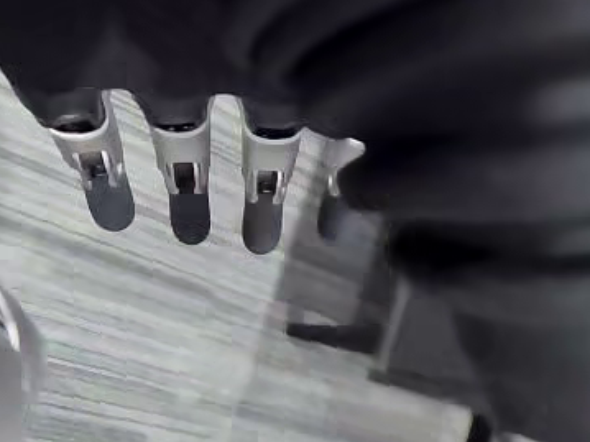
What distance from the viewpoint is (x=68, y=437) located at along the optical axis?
57.5cm

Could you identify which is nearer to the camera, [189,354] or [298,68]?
[298,68]

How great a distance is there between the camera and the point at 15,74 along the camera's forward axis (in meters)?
0.09

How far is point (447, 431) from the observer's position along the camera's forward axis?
36.90 inches

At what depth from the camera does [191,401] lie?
26.08 inches

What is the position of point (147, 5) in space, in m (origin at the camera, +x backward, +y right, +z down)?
(-0.075, -0.022, -0.031)

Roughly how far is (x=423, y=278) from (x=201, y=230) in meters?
0.12

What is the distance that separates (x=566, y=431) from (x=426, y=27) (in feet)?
0.19

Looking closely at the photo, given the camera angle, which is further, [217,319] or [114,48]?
[217,319]

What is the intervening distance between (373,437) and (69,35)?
2.877 feet

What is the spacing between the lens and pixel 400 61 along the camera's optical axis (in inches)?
2.39

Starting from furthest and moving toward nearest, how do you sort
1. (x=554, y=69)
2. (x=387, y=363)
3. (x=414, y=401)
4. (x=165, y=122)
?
(x=414, y=401), (x=387, y=363), (x=165, y=122), (x=554, y=69)

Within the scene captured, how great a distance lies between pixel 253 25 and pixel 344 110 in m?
0.02

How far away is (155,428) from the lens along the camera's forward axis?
0.64 m

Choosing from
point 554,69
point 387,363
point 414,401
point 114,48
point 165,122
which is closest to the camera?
point 554,69

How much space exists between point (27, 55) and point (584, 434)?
0.11 metres

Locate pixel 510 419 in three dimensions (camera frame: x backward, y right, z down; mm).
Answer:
(-77, 33, 31)

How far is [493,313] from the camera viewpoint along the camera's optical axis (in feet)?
0.22

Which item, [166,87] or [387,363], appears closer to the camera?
[166,87]

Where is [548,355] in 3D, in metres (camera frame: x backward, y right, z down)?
(-0.067, 0.033, 0.018)

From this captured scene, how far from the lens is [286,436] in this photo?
29.36 inches

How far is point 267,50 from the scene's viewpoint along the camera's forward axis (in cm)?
7.3
